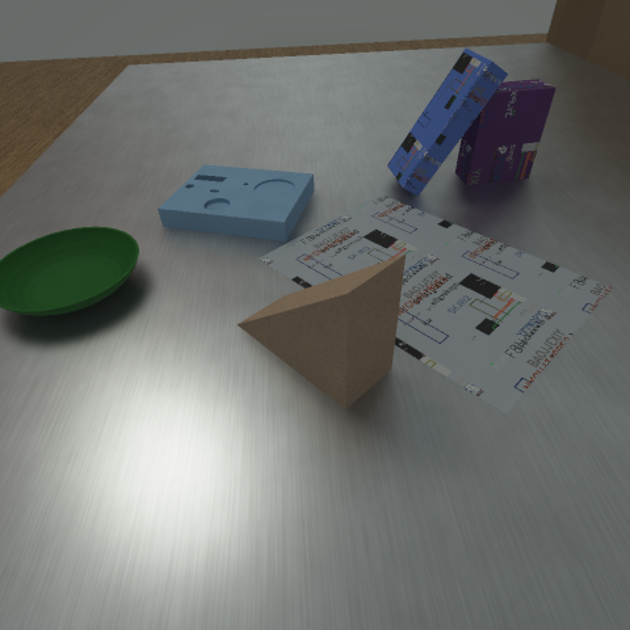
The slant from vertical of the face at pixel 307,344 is 0 degrees.
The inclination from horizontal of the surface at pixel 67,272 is 2 degrees.
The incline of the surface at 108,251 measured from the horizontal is 35 degrees.
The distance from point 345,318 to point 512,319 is 20.8 cm.
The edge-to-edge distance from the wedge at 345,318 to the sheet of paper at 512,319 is 2.4 cm.
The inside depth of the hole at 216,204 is 0.6 cm.
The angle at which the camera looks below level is 42 degrees.
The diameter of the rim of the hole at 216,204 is 3.2 cm.
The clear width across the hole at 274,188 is 5.2 cm.
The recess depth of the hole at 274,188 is 0.3 cm.
